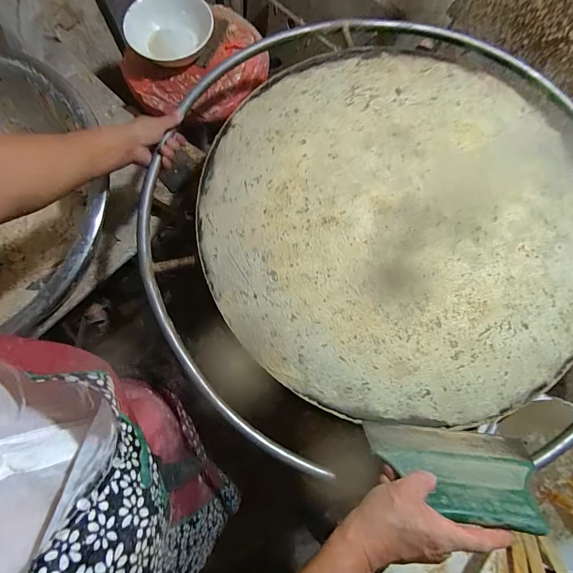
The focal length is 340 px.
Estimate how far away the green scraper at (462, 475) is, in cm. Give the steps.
Edge pixels: (364, 423), (547, 533)
Actual span: about 24.6 cm
Span in pixels = sqrt((547 - 364)^2 + (533 - 423)^2) = 214 px
Distance = focal length * actual span / span in pixels = 340 * 24.6 / 214 = 39.1 cm
